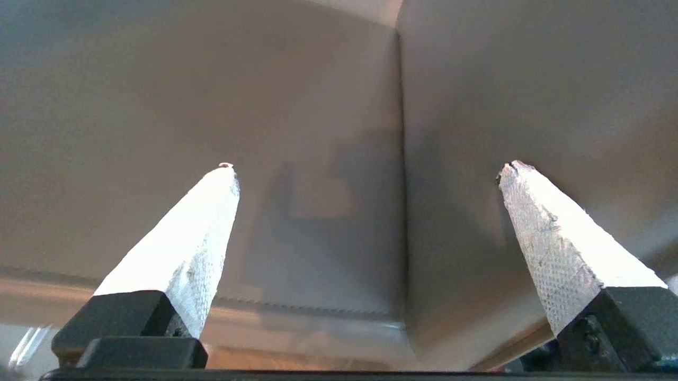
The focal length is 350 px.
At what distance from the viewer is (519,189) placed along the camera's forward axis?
0.126 metres

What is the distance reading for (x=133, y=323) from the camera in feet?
0.231

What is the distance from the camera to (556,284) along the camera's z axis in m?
0.097

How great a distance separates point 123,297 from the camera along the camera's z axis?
7.6 centimetres

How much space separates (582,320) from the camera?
0.085 m

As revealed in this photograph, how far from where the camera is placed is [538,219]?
109mm

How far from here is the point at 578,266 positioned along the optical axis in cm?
8.7

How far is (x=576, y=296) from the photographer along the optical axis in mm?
88
